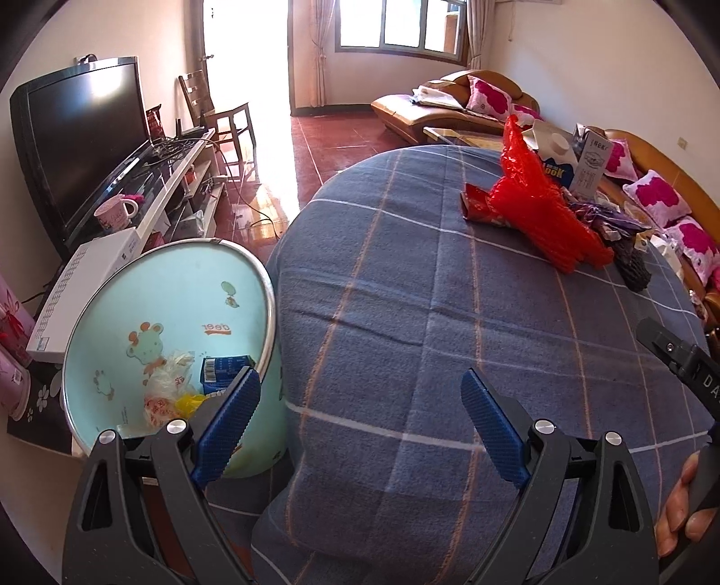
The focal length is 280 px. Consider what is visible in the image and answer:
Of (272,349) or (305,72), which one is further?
(305,72)

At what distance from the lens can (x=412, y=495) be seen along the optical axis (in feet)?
0.326

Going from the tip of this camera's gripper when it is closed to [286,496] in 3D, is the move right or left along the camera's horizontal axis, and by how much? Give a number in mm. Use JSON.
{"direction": "left", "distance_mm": 41}

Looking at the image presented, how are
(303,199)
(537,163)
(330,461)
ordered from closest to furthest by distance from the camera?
1. (330,461)
2. (537,163)
3. (303,199)

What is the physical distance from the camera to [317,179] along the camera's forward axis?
1639 millimetres

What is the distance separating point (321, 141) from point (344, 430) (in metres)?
2.492

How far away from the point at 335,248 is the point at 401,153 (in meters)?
0.225

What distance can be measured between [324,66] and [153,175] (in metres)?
2.809

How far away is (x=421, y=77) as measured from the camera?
2.735 metres

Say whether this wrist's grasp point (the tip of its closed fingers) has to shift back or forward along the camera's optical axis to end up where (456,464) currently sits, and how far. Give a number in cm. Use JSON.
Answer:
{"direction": "back", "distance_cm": 2.2}

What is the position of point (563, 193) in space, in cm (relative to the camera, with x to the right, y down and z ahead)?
(23.5, -11.9, 24.2)

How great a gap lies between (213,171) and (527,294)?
5.176 feet

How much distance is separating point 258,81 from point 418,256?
11.560 ft

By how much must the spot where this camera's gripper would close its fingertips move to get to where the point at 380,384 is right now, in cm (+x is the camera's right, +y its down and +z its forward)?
(1.0, 1.1, 0.6)

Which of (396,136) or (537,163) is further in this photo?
(396,136)

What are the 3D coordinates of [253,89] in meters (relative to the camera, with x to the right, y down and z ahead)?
(-1.267, -2.436, 2.435)

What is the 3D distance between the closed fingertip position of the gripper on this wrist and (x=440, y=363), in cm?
4.8

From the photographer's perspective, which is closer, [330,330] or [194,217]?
[330,330]

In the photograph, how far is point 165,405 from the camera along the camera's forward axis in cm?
22.3

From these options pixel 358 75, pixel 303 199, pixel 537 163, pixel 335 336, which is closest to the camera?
pixel 335 336

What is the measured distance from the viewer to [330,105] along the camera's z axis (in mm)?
2841

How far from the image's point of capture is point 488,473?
0.340 ft

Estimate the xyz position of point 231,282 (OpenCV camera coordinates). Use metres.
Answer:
(-0.129, -0.013, 0.258)

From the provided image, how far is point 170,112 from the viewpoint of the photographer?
1264mm

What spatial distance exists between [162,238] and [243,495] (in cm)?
80.3

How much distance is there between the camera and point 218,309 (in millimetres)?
293

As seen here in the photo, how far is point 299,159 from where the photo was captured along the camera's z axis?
1874mm
